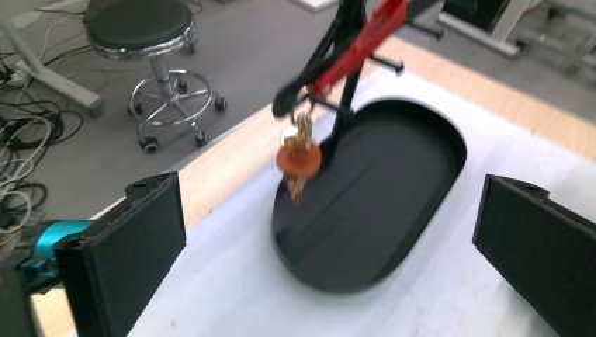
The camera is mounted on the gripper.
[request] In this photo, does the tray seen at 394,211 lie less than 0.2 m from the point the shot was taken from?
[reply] No.
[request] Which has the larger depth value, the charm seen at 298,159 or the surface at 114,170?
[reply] The surface at 114,170.
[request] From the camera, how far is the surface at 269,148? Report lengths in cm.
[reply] 43.3 cm.
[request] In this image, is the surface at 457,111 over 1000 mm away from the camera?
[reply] No.
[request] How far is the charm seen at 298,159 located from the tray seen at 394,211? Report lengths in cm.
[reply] 17.6 cm.
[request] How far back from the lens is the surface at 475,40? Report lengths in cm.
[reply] 176.2 cm.
